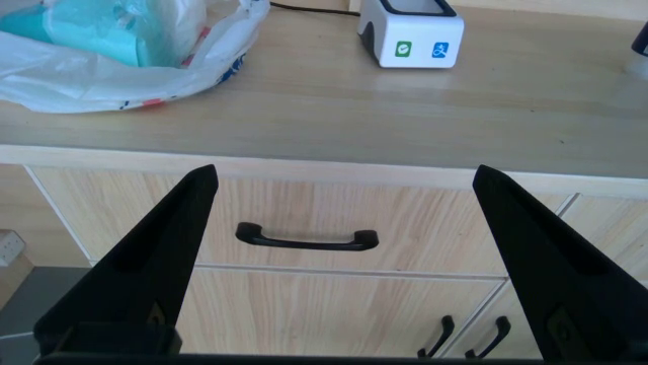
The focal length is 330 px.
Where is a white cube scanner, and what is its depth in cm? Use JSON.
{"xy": [410, 29], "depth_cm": 35.8}
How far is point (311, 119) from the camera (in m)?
0.294
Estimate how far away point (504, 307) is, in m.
0.415
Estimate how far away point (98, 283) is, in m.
0.072
